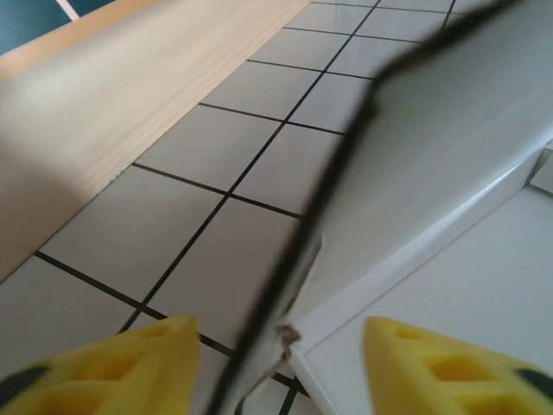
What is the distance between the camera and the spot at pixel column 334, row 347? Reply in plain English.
The spot at pixel column 334, row 347 lies at roughly 17.7 centimetres from the camera.
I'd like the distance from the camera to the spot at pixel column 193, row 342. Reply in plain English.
The z-distance from the camera to the spot at pixel column 193, row 342 is 8.9 centimetres.
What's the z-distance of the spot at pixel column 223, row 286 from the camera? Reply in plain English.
The camera's distance to the spot at pixel column 223, row 286 comes out to 20.7 centimetres.
